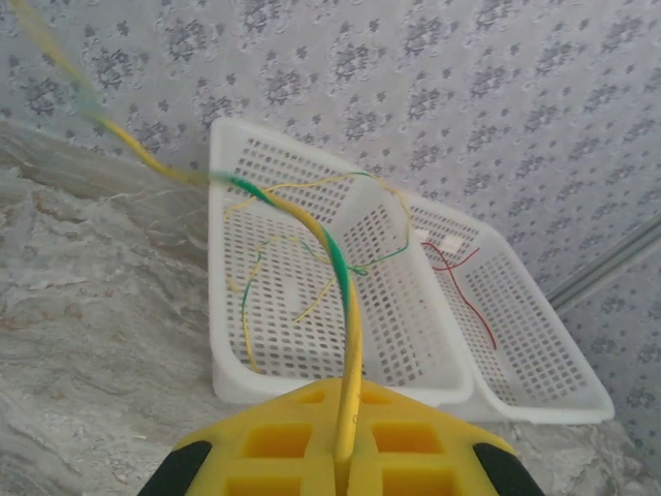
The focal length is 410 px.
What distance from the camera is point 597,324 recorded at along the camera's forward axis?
86.0 cm

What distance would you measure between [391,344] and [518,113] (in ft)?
1.23

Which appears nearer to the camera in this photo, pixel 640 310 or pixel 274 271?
pixel 274 271

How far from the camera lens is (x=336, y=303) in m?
0.52

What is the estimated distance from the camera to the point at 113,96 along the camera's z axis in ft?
1.50

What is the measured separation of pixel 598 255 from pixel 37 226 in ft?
3.18

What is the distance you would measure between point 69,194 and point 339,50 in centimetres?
33.4

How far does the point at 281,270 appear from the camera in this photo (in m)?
0.50

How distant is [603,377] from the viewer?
823mm

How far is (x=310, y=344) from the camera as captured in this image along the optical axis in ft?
1.48

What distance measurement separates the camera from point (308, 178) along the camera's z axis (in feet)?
1.84

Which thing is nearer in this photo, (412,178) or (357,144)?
(357,144)

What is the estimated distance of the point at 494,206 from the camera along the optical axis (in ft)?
2.28

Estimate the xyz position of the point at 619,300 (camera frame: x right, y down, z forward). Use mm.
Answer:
(592, 108, 837)

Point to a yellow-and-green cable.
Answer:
(349, 310)

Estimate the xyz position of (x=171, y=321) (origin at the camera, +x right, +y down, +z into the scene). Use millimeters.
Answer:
(-156, 70, 384)

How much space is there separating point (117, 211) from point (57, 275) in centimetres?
10.5

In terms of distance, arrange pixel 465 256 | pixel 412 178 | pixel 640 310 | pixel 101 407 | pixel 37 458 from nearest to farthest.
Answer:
pixel 37 458 → pixel 101 407 → pixel 412 178 → pixel 465 256 → pixel 640 310
